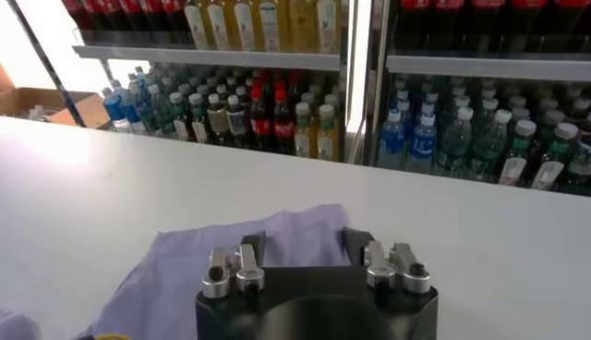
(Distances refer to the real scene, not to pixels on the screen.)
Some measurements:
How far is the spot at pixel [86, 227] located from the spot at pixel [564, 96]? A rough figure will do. 106 centimeters
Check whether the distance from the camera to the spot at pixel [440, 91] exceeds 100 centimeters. No
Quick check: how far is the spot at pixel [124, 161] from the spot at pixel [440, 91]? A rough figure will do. 83 centimeters
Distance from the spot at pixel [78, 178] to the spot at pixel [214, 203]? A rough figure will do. 15 centimeters
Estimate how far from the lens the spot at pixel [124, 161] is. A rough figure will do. 32 centimeters
